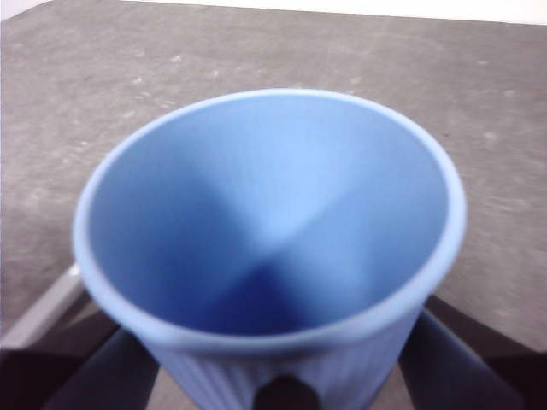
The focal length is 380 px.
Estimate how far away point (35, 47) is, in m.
0.619
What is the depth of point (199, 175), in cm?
11.2
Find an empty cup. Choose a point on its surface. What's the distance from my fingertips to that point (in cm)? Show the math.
Where the fingertips would meet: pixel (279, 278), depth ≈ 13.4 cm
Empty cup: pixel (268, 222), depth ≈ 12.9 cm
Forward = object depth − fingertip depth = 12.9 − 13.4 = -0.5 cm
Right of the fingertips ≈ -0.4 cm
Down from the fingertips ≈ -2.0 cm
Total distance = √(forward² + right² + down²) = √((-0.5)² + (-0.4)² + (-2.0)²) = 2.1 cm
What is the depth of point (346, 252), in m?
0.123
